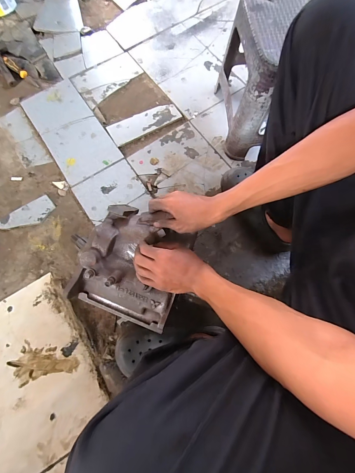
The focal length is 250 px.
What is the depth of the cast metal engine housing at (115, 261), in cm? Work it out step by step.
Edges: (77, 257), (174, 296)
Actual size ≈ 21.6 cm
Size in pixels = √((174 - 77)² + (296 - 257)²) = 105 px
Depth = focal length × actual size / size in pixels = 250 × 21.6 / 105 = 51.4 cm
